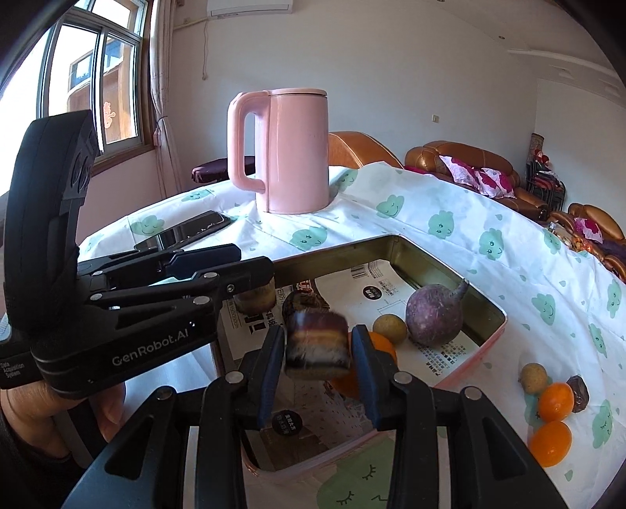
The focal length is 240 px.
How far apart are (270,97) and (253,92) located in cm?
2.7

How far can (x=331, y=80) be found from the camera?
5.959 ft

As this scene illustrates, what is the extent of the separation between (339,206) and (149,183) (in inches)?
72.46

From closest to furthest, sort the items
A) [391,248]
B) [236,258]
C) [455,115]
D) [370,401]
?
[370,401] → [236,258] → [391,248] → [455,115]

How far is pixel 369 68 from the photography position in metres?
1.785

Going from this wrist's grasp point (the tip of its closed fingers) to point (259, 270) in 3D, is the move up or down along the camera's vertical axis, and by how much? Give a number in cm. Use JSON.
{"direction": "up", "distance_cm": 3.6}

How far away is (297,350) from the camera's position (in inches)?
3.93

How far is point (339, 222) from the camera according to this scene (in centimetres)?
34.6

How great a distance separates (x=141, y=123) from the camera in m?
1.293

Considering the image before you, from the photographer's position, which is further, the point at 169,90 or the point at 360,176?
the point at 169,90

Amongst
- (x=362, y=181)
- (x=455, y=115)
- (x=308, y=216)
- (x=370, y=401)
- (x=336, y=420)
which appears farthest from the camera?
(x=455, y=115)

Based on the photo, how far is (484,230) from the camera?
1.031ft

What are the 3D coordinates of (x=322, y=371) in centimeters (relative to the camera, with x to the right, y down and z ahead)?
(0.3, 4.4, 9.9)

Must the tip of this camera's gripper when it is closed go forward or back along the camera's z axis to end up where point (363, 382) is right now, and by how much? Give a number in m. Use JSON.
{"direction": "back", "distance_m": 0.043}

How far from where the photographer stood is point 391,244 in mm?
250

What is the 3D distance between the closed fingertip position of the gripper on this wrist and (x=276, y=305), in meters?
0.090

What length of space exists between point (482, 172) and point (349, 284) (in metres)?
2.945

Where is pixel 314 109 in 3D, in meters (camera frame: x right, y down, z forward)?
(-0.002, -0.252, 0.318)

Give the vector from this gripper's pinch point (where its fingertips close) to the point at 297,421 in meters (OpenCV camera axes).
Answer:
(-0.013, 0.060, 0.001)

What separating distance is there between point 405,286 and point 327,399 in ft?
0.483

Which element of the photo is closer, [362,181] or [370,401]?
[370,401]

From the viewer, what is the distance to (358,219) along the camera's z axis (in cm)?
35.6

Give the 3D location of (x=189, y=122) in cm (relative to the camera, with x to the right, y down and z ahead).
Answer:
(-118.9, -138.9, 172.0)

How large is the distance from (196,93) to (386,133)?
1.996 metres

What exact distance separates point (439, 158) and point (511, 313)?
8.282 ft

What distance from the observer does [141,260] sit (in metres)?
0.126

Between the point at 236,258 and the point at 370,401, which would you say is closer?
the point at 370,401
